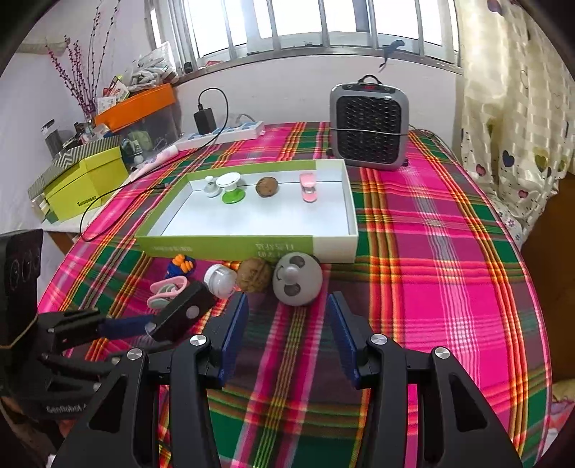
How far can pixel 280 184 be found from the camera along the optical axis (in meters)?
0.30

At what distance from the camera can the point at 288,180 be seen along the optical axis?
30.1cm

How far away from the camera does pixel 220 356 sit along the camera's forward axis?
0.232 feet

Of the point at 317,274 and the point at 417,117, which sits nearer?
the point at 317,274

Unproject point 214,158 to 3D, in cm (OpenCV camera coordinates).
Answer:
(-15.2, -17.5, 42.5)

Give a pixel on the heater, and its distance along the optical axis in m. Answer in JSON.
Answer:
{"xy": [370, 126], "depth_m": 0.263}

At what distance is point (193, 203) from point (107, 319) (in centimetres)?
21.2

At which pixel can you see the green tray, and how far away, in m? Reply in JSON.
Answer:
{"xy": [252, 245], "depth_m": 0.194}

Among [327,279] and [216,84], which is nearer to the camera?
[327,279]

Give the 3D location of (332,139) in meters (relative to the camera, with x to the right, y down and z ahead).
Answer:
(0.071, -0.155, 0.306)

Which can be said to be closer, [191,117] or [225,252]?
[225,252]

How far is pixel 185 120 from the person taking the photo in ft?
2.10

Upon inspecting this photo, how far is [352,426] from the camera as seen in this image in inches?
3.99

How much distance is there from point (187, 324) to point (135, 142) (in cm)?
64.1

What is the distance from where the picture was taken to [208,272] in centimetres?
17.9

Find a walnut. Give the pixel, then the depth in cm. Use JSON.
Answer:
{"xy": [254, 278], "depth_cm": 17.6}

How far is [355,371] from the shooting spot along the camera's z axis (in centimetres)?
6.7

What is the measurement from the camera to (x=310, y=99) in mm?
540

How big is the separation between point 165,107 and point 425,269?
768 mm

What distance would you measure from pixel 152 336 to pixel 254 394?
0.09 meters
